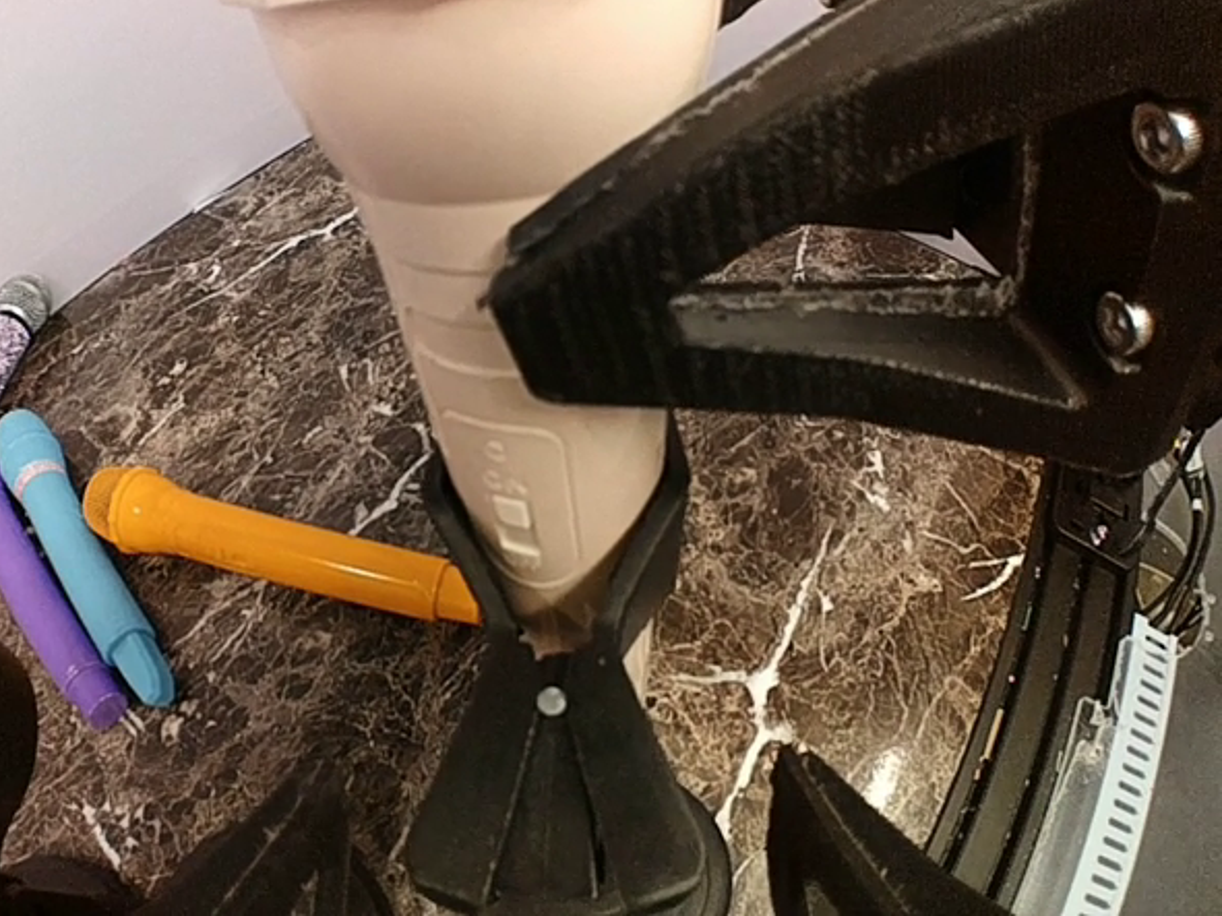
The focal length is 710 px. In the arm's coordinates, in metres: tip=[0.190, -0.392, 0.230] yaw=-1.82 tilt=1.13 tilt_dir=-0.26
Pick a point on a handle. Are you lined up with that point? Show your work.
Handle: pixel (489, 234)
Going straight down, the gripper lands at: (560, 799)
Gap right in the picture ≈ -0.007 m
Gap up in the picture ≈ 0.035 m
Picture right, in the arm's axes = (cos(yaw), sin(yaw)) = (cos(-1.82), sin(-1.82)) = (-0.247, -0.969)
Picture up, in the arm's axes = (-sin(yaw), cos(yaw)) = (0.969, -0.247)
Move = gap right × picture right + gap up × picture up = -0.007 × (-0.247, -0.969) + 0.035 × (0.969, -0.247) = (0.036, -0.002) m
Target = tip + move = (0.190, -0.392) + (0.036, -0.002) = (0.226, -0.394) m
Length of the move = √(0.036² + (-0.002)²) = 0.036 m
Lined up (within 0.02 m)? 0.036 ≥ 0.02, so no
